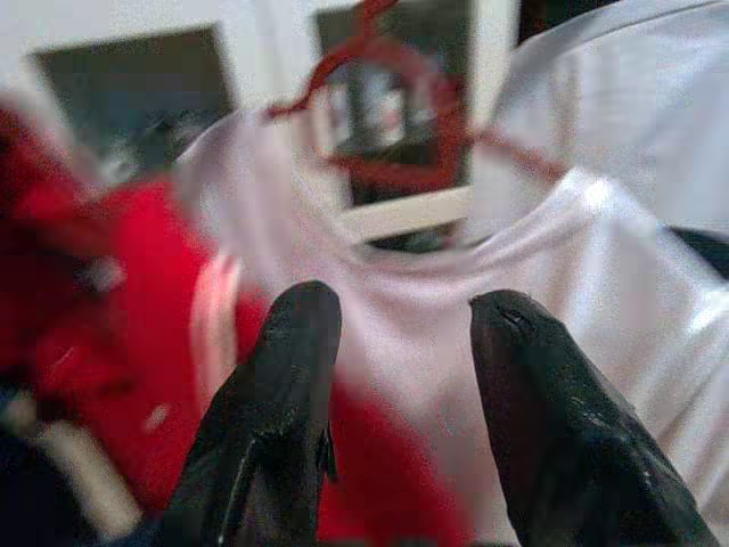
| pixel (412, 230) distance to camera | 37.6 inches. |
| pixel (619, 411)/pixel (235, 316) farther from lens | Pixel (235, 316). |
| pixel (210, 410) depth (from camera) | 2.6 inches. |
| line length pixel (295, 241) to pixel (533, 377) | 8.0 inches. |
